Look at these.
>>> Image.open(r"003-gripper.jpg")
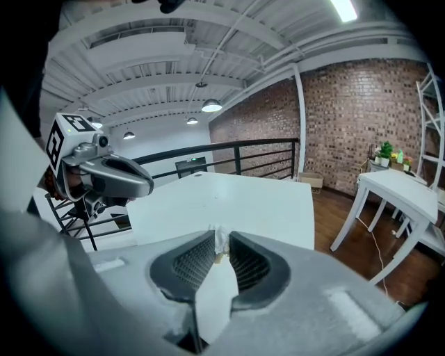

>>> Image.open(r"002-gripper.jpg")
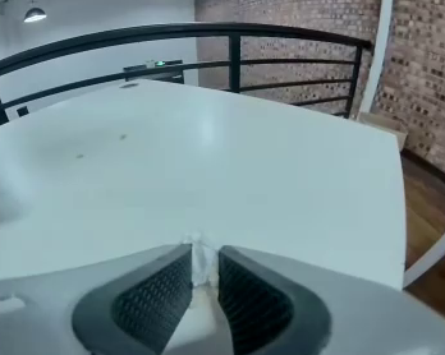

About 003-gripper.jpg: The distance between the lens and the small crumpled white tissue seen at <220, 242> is 0.10m.
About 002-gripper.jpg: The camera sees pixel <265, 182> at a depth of 0.19m.
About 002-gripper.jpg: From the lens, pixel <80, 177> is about 0.19m away.
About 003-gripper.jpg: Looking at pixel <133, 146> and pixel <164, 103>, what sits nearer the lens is pixel <164, 103>.
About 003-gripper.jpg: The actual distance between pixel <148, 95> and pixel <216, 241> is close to 4.29m.
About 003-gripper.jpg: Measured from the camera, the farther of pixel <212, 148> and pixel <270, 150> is pixel <270, 150>.
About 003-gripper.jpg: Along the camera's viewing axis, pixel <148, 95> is 2.40m out.
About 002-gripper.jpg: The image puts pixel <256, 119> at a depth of 0.30m.
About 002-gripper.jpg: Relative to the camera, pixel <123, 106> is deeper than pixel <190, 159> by 0.16m.
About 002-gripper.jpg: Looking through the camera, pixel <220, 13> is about 3.38m away.
